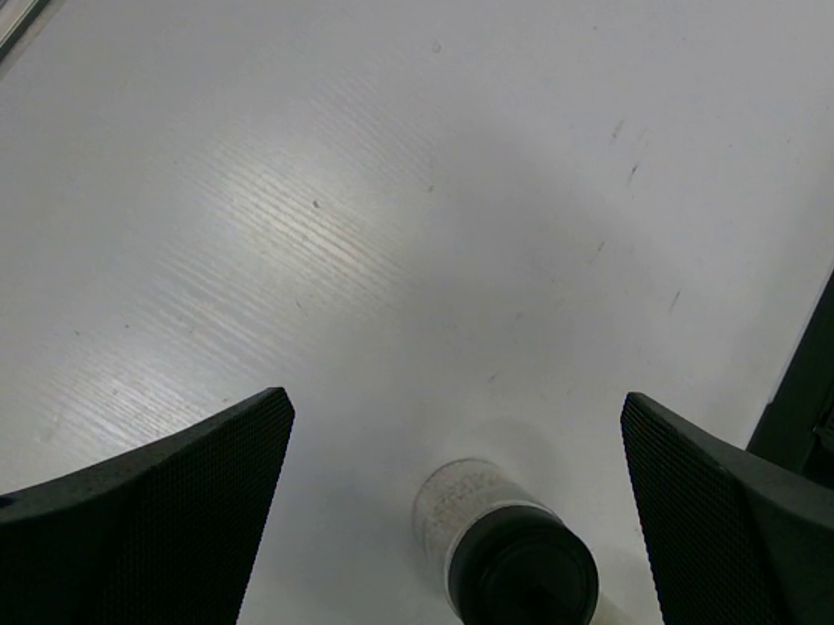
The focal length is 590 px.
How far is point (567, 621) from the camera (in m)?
0.213
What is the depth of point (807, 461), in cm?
35.5
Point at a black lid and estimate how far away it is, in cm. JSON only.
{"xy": [523, 577], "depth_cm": 23.8}
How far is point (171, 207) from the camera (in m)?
0.298
